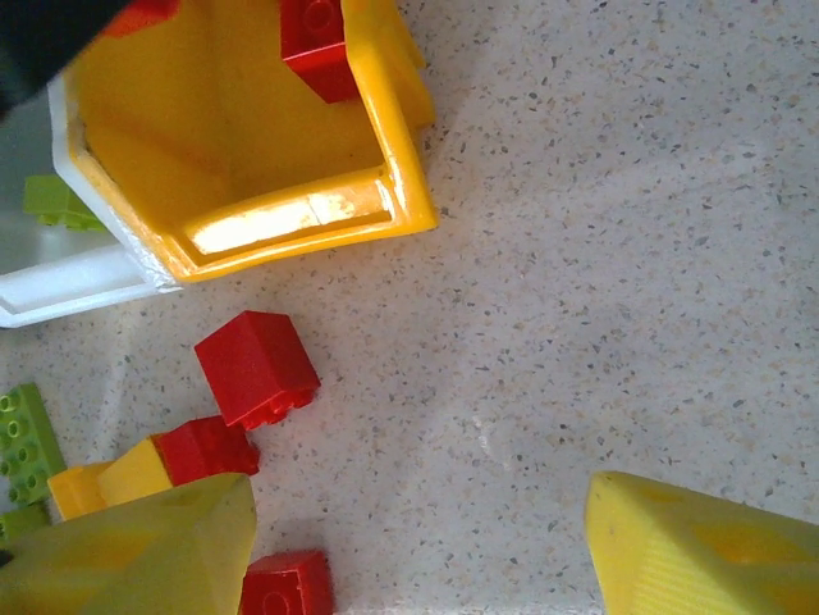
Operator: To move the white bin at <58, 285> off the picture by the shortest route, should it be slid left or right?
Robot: left
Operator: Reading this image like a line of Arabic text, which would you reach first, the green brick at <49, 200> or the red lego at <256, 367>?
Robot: the red lego
